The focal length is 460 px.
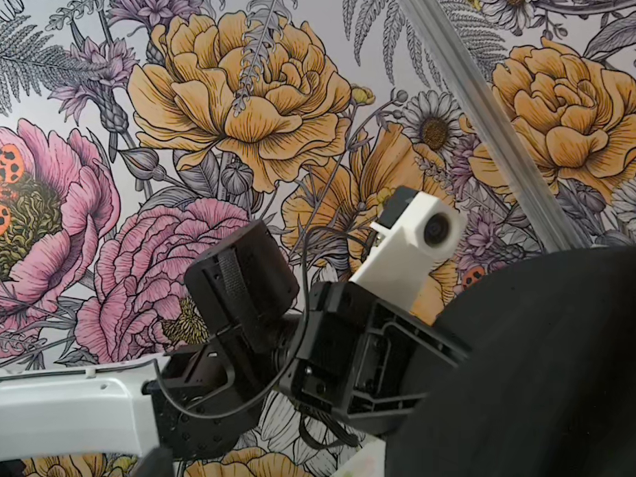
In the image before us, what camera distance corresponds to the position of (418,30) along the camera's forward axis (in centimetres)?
76.1

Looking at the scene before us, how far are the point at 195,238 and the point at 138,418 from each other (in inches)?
15.96

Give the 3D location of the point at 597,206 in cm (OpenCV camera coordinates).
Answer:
(43.2, -4.9, 73.6)

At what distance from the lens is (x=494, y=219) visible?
819mm

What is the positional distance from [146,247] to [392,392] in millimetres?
549

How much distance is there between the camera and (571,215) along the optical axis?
2.608 ft

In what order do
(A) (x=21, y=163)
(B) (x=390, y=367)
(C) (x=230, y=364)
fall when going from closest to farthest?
1. (B) (x=390, y=367)
2. (C) (x=230, y=364)
3. (A) (x=21, y=163)

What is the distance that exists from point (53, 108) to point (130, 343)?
1.161ft

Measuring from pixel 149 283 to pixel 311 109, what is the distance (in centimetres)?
36.2

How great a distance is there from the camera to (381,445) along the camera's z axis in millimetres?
708

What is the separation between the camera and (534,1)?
0.591 meters

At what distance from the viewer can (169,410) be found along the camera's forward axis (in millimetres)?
336

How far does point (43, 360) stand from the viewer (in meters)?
0.695

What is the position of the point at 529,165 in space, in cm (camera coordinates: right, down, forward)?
(35.6, -11.8, 79.4)

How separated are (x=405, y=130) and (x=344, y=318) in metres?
0.563

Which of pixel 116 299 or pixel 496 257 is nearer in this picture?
pixel 116 299

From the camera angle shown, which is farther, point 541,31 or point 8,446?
point 541,31

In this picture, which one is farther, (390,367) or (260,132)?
(260,132)

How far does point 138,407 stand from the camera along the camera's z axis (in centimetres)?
33.9

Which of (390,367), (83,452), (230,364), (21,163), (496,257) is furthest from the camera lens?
(496,257)

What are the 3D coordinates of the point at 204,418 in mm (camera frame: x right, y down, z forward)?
(-80, 116, 328)

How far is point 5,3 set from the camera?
0.636 meters

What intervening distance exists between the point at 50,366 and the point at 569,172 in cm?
84.9
